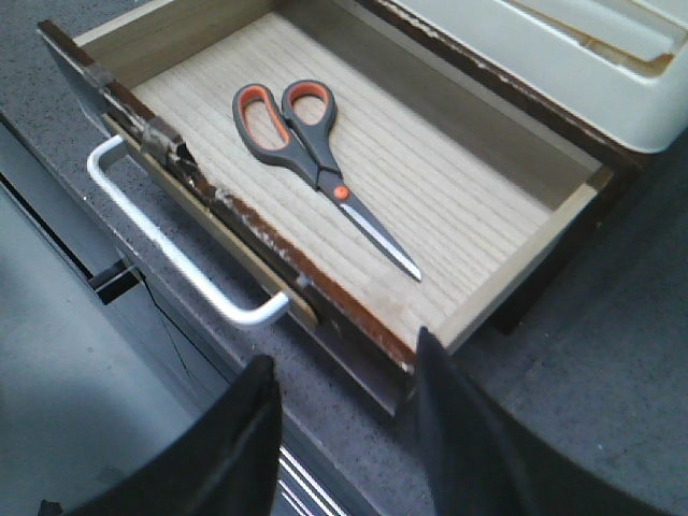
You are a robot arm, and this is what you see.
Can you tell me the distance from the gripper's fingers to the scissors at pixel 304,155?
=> 26.6 cm
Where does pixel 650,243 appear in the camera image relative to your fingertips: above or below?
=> above
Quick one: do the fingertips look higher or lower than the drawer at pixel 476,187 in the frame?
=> lower
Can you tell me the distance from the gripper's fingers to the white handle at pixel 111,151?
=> 27.6 cm
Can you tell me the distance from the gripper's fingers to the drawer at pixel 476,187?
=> 27.4 cm
